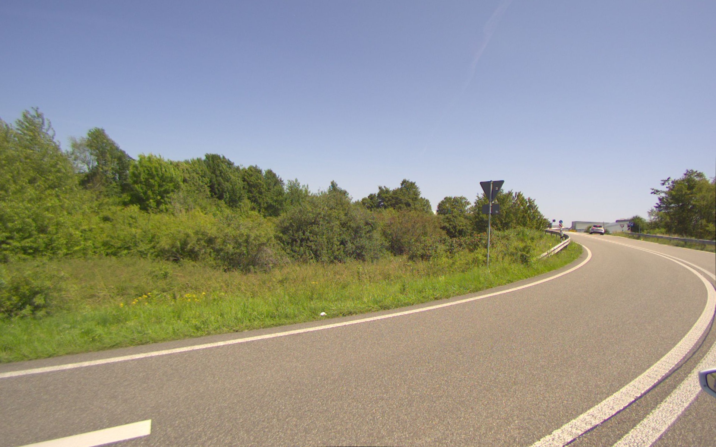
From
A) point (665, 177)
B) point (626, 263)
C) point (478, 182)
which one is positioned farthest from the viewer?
point (665, 177)

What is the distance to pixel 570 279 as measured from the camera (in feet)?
35.5

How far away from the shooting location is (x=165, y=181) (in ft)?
174

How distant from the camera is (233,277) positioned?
963cm

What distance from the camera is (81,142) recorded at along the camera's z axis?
5856 cm

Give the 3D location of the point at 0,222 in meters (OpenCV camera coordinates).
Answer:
(-16.39, -0.18, 16.70)

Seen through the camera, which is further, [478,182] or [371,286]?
[478,182]

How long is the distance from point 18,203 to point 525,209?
38093mm

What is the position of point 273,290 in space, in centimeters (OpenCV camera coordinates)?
(-195, 139, 827)

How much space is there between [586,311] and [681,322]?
1.34m

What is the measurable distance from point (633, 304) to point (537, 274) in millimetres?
4242

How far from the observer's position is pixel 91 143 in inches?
2252

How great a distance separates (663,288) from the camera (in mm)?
9408

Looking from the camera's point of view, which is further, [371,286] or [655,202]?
[655,202]

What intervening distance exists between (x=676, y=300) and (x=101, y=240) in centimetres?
2406

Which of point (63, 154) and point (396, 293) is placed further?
point (63, 154)

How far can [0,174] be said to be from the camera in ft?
65.8

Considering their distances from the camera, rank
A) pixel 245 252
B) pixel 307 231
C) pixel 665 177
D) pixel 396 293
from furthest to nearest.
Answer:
pixel 665 177
pixel 307 231
pixel 245 252
pixel 396 293

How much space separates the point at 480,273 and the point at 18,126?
31237 millimetres

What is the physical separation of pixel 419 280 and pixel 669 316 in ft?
16.6

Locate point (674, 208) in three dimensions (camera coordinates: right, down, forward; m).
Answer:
(38.81, -2.08, 45.48)

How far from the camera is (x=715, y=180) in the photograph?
4238 centimetres

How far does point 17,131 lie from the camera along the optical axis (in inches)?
940
